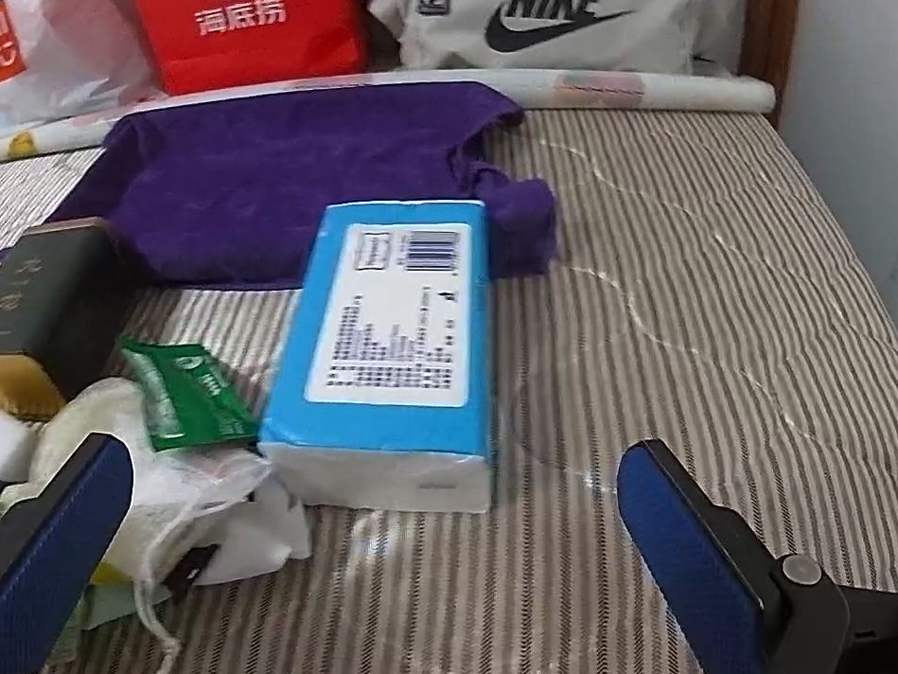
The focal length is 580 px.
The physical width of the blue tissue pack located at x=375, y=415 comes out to 8.8 centimeters.
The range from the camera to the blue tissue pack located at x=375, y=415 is 22.0 centimeters.
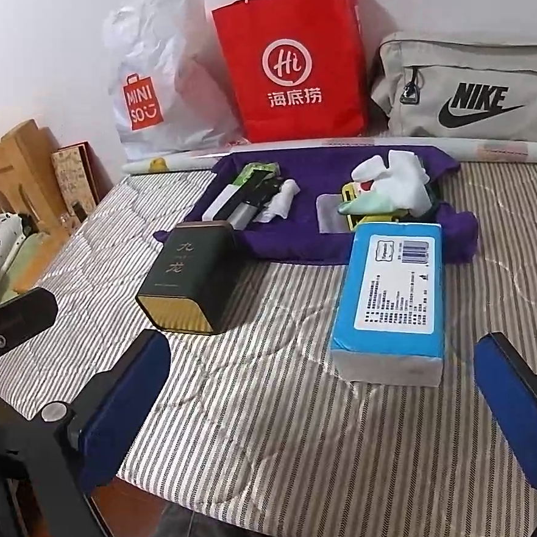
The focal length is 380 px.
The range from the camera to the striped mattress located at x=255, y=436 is 28.9 centimeters.
